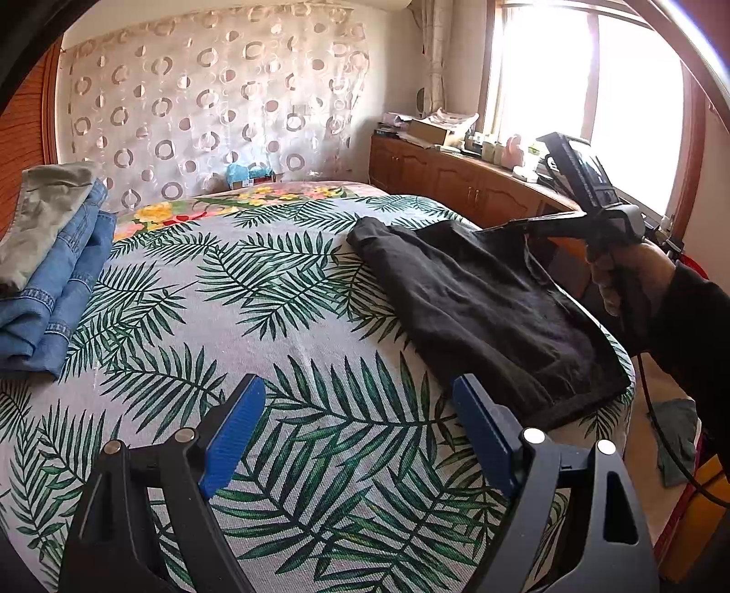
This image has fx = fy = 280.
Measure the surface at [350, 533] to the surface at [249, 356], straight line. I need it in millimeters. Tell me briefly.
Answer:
The distance from the surface at [350, 533] to the surface at [249, 356] is 134 mm.
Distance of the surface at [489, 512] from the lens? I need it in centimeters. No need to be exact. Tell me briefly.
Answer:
The surface at [489, 512] has a depth from the camera of 12 cm.
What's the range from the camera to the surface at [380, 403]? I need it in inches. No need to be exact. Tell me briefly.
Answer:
The camera sees the surface at [380, 403] at a depth of 7 in.
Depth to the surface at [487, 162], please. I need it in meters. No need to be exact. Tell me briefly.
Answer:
The surface at [487, 162] is at a depth of 1.47 m.
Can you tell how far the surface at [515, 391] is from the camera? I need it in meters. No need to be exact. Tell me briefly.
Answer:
Seen from the camera, the surface at [515, 391] lies at a depth of 0.17 m.
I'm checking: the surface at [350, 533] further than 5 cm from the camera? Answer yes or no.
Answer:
Yes
